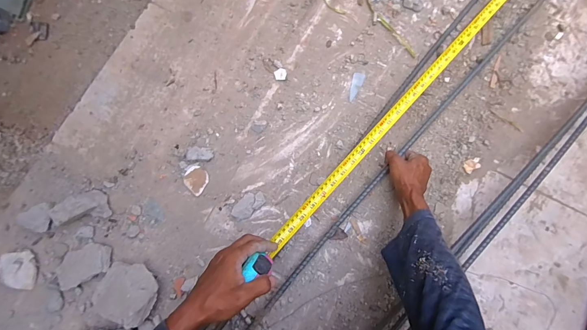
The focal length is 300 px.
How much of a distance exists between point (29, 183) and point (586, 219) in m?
1.179

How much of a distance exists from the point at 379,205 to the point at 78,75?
74.8 cm

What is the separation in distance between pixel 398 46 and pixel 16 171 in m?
0.898

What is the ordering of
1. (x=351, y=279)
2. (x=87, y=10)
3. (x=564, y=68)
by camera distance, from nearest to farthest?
(x=351, y=279), (x=564, y=68), (x=87, y=10)

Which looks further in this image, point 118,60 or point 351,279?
point 118,60

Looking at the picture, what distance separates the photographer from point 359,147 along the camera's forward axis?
0.517m

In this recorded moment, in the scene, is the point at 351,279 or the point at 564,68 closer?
the point at 351,279

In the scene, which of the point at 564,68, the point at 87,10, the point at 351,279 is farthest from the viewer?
the point at 87,10

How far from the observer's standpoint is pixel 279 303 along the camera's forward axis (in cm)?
60.3

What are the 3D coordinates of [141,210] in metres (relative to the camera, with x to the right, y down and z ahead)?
(-0.319, 0.096, 0.649)

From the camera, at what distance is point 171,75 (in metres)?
0.708

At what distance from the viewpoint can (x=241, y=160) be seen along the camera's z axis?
66.3 cm

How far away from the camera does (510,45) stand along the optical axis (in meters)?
0.680

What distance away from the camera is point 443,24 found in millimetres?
704

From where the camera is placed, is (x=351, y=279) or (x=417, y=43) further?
(x=417, y=43)

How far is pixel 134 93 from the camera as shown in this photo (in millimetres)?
704

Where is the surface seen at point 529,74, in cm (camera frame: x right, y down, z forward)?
(53.3, -20.3, 67.2)

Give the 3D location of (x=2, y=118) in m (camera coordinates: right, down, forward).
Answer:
(-0.668, -0.107, 0.718)

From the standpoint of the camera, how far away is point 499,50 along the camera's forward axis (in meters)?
0.678

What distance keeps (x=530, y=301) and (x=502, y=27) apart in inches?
23.45

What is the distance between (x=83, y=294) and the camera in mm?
626

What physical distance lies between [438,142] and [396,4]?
0.344 meters

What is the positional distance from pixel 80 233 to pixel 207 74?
1.407ft
